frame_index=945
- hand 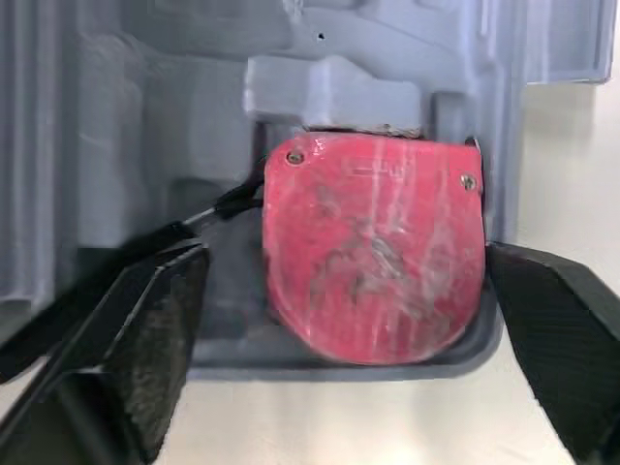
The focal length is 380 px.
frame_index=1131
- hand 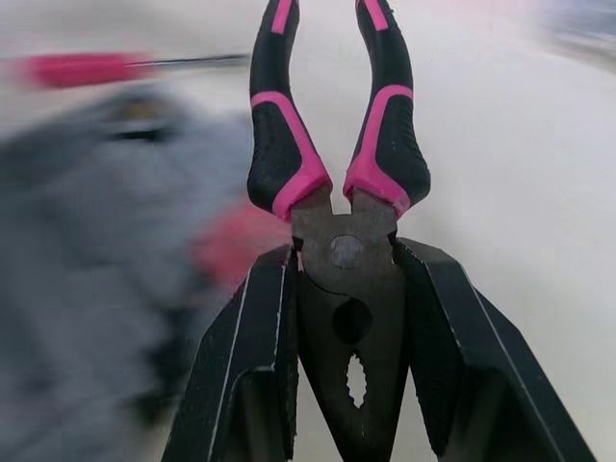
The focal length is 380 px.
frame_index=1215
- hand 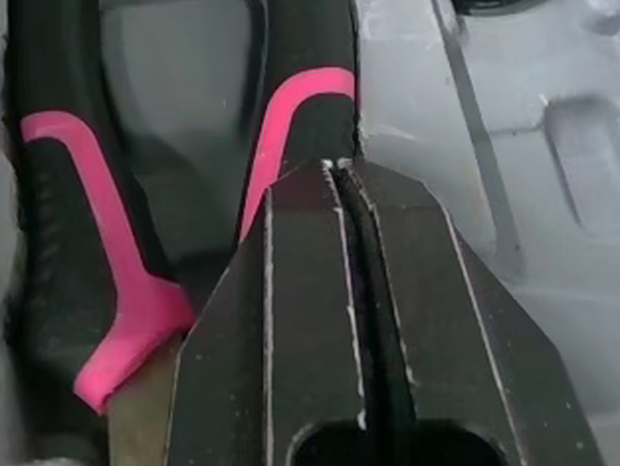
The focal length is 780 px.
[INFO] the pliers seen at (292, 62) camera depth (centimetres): 11.0
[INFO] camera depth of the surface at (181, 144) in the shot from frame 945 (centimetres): 10.2
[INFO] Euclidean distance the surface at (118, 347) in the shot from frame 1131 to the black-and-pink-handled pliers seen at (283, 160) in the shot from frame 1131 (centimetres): 12.1
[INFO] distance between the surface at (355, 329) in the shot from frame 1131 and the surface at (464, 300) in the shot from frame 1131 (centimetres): 2.5
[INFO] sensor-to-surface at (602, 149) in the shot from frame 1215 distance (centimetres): 11.8
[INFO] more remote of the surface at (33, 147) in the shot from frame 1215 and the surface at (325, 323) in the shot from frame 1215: surface at (33, 147) in the shot from frame 1215
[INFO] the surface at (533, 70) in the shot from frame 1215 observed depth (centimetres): 12.2
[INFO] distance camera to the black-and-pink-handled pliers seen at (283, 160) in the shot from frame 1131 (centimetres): 9.4
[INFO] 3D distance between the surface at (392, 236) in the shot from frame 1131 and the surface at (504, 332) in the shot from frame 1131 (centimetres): 3.4
